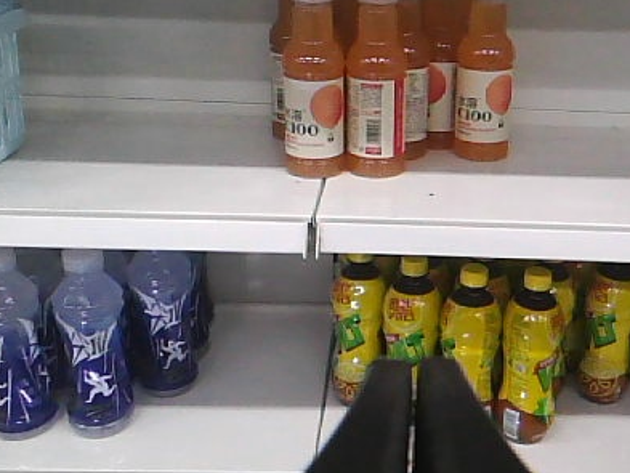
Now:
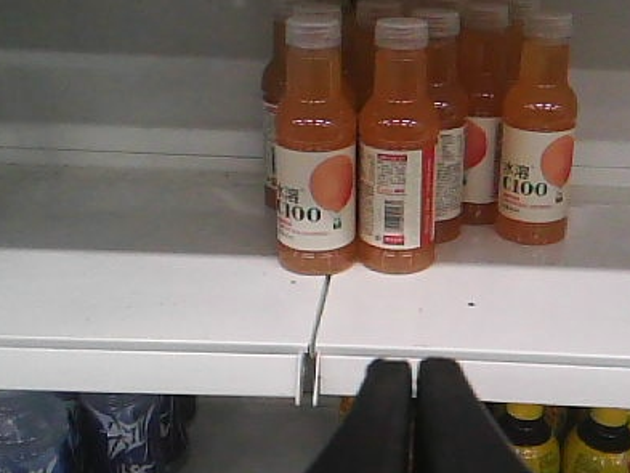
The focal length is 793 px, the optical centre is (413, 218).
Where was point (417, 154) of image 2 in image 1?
[390, 84]
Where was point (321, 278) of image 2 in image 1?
[319, 180]
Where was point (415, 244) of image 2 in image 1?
[390, 154]
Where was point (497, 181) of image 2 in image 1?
[454, 113]
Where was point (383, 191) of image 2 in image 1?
[365, 113]
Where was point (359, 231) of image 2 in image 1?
[347, 145]
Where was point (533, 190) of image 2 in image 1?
[480, 116]
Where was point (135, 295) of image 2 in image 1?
[180, 189]
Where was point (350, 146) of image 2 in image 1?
[340, 78]
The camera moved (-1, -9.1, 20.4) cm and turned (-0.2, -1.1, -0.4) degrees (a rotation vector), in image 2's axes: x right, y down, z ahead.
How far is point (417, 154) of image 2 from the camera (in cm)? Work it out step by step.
Same point in image 1: (390, 84)
Lens distortion: small
With the camera's turn undone = (390, 84) rotated by (0.2, 1.1, 0.4) degrees = (406, 81)
Parallax in y = 81 - 154 = -73 px
Pixels from centre = 81 - 218 = -137 px
Depth = (focal length · move down - pixels from centre · move ahead) / parallax = (793 · (-9.1) - (-137) · 20.4) / (-73) = (-7216.3 - (-2794.8)) / (-73) = -4421.5 / (-73) = 60.6 cm
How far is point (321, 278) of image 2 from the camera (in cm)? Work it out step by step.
Same point in image 1: (319, 180)
Lens distortion: small
With the camera's turn undone = (319, 180) rotated by (0.2, 1.1, 0.4) degrees = (335, 177)
Parallax in y = 177 - 278 = -101 px
Pixels from centre = 177 - 218 = -41 px
Depth = (focal length · move down - pixels from centre · move ahead) / parallax = (793 · (-9.1) - (-41) · 20.4) / (-101) = (-7216.3 - (-836.4)) / (-101) = -6379.9 / (-101) = 63.2 cm
